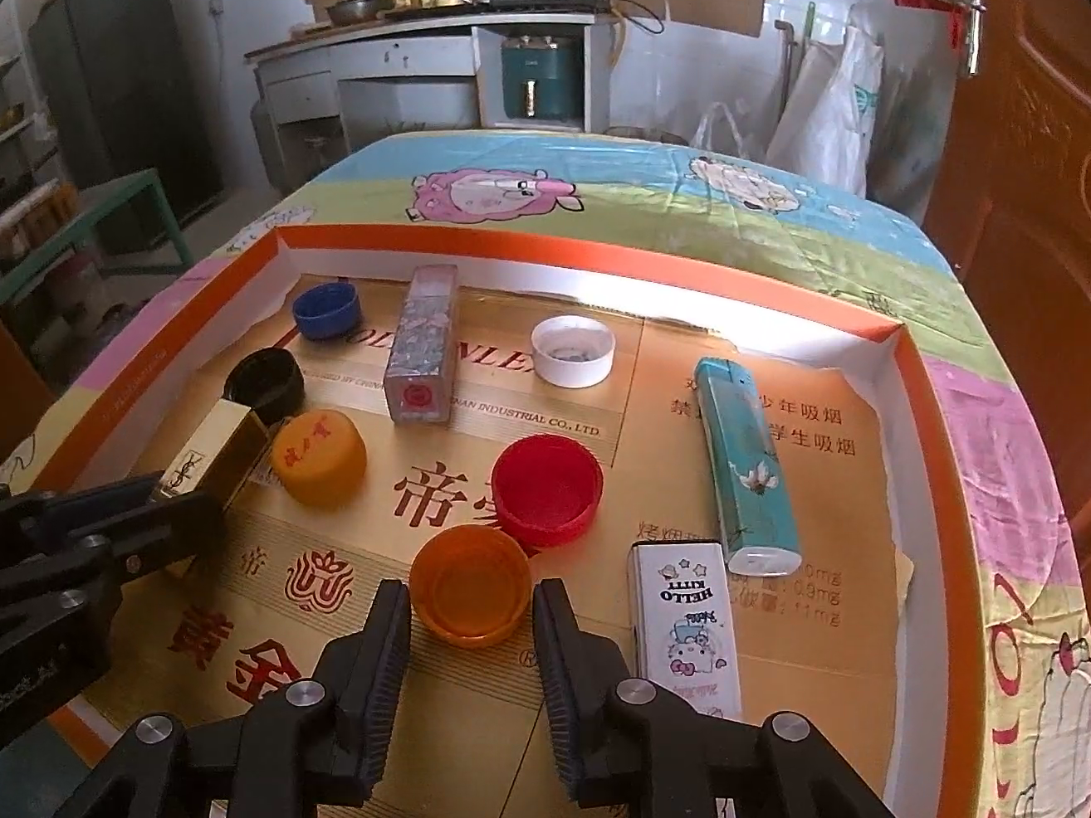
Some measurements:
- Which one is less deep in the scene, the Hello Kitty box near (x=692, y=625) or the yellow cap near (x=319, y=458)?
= Hello Kitty box
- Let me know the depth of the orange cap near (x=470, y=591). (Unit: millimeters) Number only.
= 126
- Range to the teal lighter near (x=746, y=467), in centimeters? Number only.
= 13.5
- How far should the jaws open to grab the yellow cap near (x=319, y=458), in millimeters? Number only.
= 29
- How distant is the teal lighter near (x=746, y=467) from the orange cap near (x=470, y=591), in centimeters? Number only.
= 8.6
